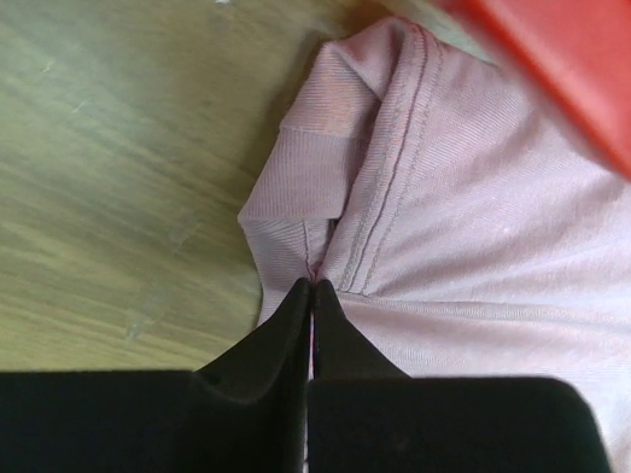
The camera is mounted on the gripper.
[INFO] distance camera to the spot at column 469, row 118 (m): 0.14
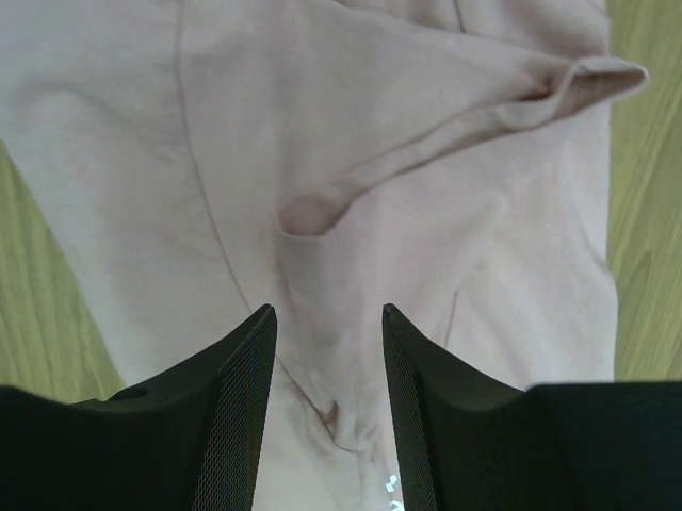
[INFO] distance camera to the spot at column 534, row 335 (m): 0.22
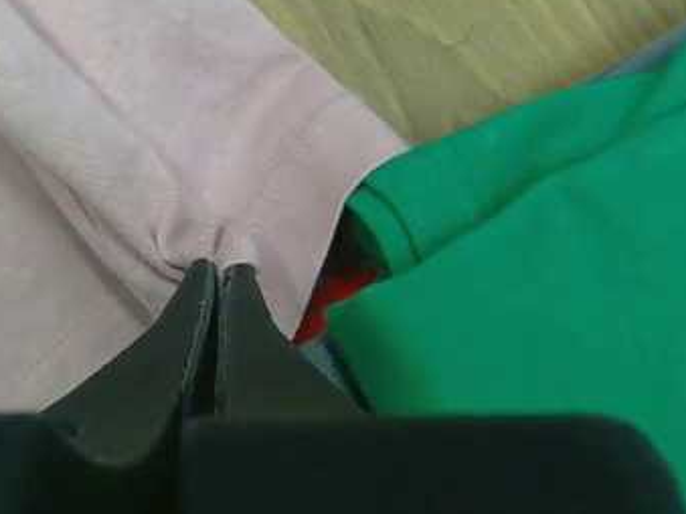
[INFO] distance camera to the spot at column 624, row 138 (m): 0.17
